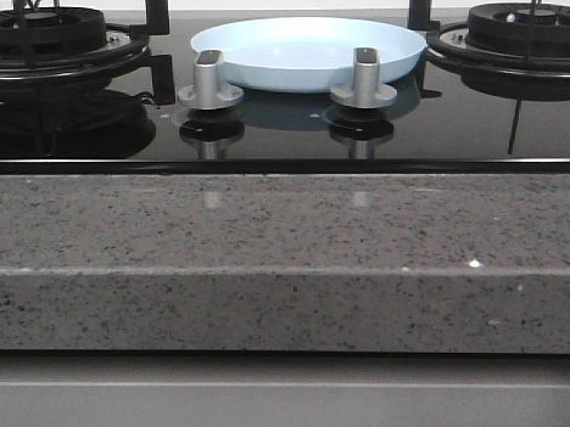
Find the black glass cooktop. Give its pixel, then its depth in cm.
(443, 119), 83.5 cm
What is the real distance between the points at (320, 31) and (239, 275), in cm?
36.6
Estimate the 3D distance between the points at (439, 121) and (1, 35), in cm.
57.4
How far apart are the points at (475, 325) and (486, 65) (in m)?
0.280
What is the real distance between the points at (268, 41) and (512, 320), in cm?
37.4
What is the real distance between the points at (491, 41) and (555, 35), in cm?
4.9
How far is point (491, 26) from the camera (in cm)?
48.9
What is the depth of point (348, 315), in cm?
24.0
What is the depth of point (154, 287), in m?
0.237
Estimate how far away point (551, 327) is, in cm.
24.2
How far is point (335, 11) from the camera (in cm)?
78.3
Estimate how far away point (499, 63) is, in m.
0.463
